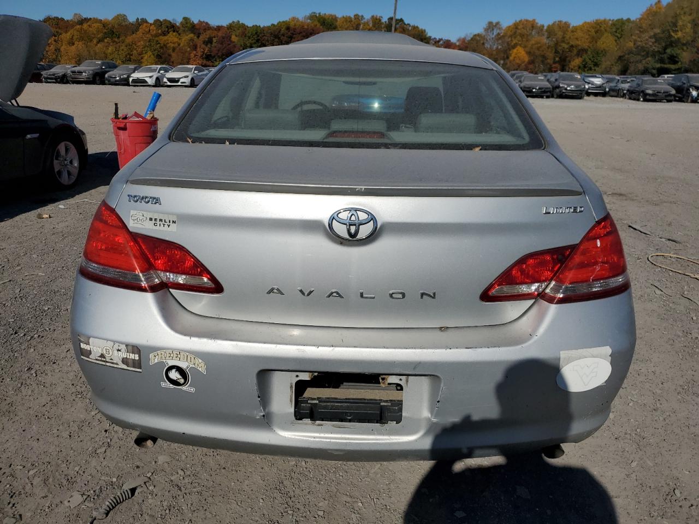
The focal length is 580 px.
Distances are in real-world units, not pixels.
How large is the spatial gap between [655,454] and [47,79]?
4495 cm

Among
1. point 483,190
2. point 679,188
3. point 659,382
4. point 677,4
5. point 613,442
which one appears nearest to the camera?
point 483,190

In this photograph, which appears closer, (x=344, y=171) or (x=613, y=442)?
(x=344, y=171)

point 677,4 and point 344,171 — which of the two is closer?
point 344,171

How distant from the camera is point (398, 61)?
2.87m

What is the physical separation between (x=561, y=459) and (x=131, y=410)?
1770mm

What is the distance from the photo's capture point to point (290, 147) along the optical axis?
226 cm

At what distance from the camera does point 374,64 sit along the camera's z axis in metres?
2.85

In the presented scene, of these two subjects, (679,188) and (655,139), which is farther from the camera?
(655,139)

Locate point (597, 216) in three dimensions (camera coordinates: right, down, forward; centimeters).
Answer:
(81, -15, 189)

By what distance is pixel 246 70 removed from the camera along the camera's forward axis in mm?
2973

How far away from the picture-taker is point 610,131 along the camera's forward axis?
16.3 meters

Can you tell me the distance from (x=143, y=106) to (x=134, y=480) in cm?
2049

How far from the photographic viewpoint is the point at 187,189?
72.2 inches

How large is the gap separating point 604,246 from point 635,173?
8.54 metres

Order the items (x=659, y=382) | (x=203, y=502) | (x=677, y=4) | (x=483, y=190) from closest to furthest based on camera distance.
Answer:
(x=483, y=190) → (x=203, y=502) → (x=659, y=382) → (x=677, y=4)

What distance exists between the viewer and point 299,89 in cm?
311

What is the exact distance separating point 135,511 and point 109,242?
1004 millimetres

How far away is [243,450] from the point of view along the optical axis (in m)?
1.94

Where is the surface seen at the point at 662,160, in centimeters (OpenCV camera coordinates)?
(594, -193, 1105)

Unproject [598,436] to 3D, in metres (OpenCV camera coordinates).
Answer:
(1.15, 0.80, 2.68)

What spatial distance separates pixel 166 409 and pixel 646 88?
40.5m

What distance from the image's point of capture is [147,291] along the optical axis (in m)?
1.88
